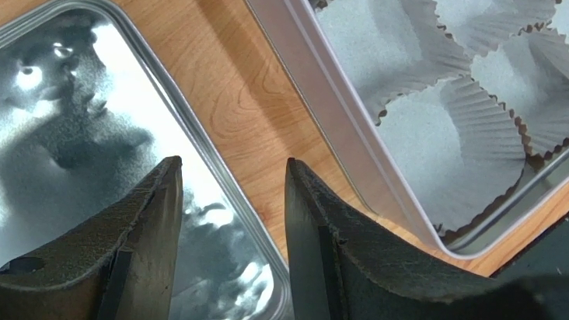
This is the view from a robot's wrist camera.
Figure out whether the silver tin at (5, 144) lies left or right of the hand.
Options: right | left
left
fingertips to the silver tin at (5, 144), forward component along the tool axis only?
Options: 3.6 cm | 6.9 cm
3.6 cm
